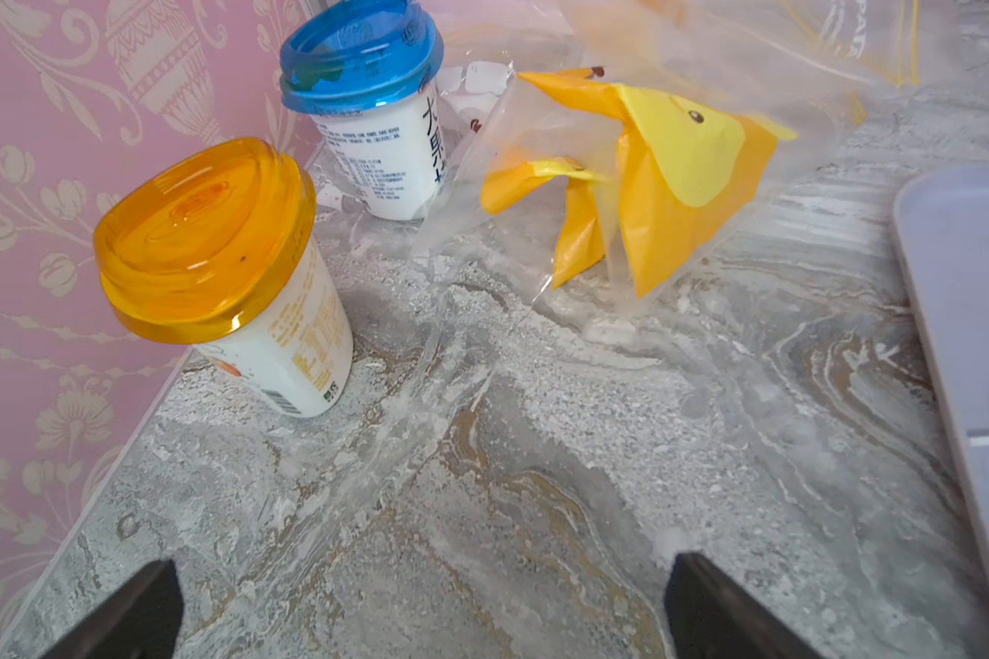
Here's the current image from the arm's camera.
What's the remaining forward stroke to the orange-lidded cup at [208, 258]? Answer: 105mm
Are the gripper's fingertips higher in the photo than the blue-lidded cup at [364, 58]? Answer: no
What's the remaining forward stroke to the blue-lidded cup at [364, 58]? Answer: 217mm
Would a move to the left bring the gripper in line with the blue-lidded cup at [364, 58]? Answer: yes
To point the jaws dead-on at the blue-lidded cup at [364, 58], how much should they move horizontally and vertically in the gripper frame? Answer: 31mm left / 72mm up
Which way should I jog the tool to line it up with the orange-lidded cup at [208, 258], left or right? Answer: left
